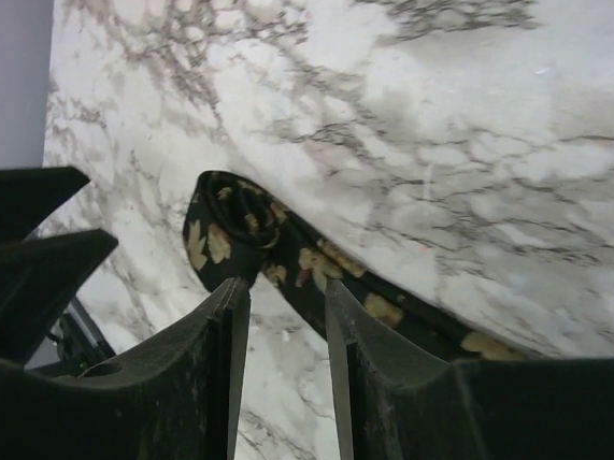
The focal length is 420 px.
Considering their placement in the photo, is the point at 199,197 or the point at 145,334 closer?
the point at 199,197

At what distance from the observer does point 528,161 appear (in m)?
0.170

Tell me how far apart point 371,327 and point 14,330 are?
6.89 inches

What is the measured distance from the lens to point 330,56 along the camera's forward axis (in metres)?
0.233

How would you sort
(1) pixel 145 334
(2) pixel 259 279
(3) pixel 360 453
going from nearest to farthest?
(3) pixel 360 453 → (2) pixel 259 279 → (1) pixel 145 334

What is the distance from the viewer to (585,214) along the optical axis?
159 mm

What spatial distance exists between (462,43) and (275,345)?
0.674 feet

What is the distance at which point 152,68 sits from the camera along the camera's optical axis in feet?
1.179

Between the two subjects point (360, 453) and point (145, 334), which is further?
point (145, 334)

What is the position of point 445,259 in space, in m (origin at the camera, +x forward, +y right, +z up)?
(0.197, 0.065, -0.014)

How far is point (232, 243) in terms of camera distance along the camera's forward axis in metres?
0.233

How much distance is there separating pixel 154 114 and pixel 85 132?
156mm

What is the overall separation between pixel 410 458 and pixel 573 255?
0.485 feet

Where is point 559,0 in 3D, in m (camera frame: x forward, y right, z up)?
(0.159, 0.095, 0.087)

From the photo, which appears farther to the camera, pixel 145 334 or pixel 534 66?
pixel 145 334

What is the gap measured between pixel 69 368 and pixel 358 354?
50.7cm

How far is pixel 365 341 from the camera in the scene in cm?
8.7

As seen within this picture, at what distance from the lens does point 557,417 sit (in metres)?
0.031

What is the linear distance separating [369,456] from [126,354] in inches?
1.98

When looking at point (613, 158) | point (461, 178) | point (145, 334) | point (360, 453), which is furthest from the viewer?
point (145, 334)

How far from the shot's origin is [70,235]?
19.5 cm

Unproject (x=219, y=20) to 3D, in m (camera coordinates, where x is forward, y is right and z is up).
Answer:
(0.294, -0.061, 0.147)

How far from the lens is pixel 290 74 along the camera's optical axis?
253 mm
